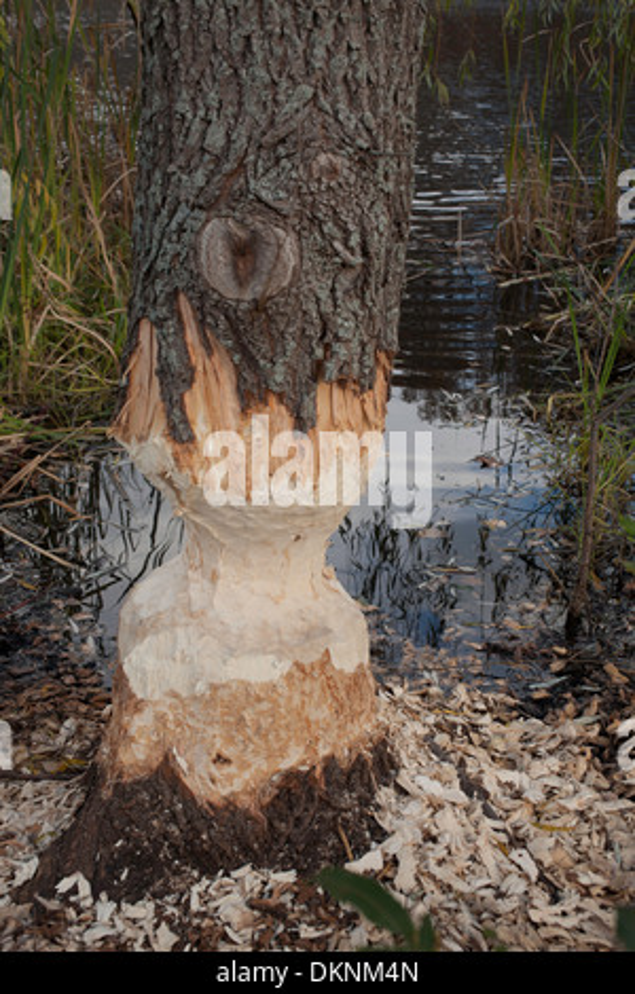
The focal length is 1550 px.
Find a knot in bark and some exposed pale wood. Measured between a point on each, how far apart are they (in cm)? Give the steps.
Knot in bark: pixel (248, 259), depth ≈ 173.9 cm
Exposed pale wood: pixel (227, 405), depth ≈ 180.2 cm
Difference across the image ≈ 16.2 cm
Depth difference = 180.2 − 173.9 = 6.3 cm
Distance = √(difference across the image² + depth difference²) = √(16.2² + 6.3²) = 17.4 cm
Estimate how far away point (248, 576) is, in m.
1.916
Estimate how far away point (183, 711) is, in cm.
189.5
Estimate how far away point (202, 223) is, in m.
1.730
